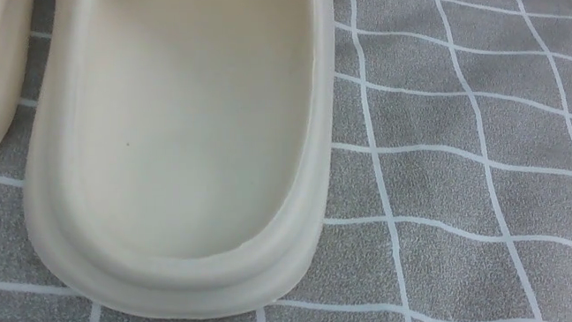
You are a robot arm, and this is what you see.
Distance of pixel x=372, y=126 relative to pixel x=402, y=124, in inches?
0.5 inches
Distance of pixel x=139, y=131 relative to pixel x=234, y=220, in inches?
1.8 inches
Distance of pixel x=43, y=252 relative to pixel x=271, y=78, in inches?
4.2 inches
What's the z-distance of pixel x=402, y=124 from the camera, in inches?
12.5 inches
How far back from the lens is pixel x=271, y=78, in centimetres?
28.8 centimetres
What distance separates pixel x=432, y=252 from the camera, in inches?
10.6 inches
